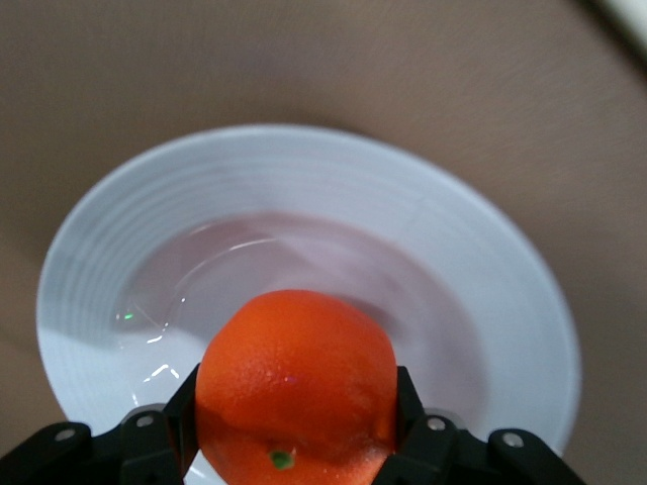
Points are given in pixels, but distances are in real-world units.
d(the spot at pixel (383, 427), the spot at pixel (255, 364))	45 millimetres
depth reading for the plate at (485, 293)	145 millimetres
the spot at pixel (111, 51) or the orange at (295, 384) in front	the orange at (295, 384)
